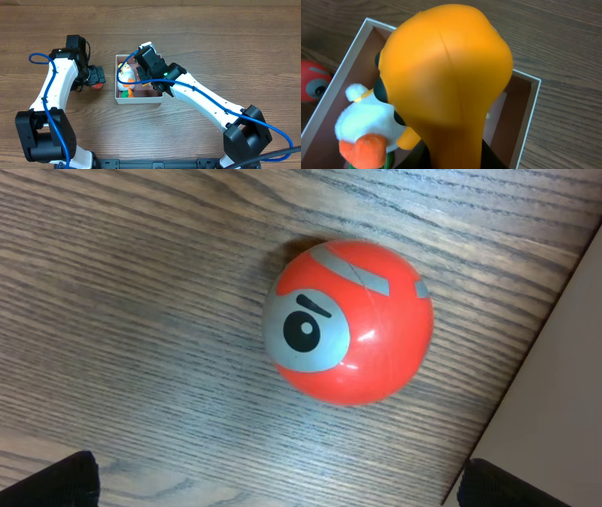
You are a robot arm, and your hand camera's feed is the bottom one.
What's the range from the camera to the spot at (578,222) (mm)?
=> 153 mm.
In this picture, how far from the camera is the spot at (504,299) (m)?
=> 0.164 m.
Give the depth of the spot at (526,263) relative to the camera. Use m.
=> 0.159 m.
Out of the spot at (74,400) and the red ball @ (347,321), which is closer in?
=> The red ball @ (347,321).
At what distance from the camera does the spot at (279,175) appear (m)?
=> 0.145 m.
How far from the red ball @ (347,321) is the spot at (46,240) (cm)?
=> 13.4 cm.
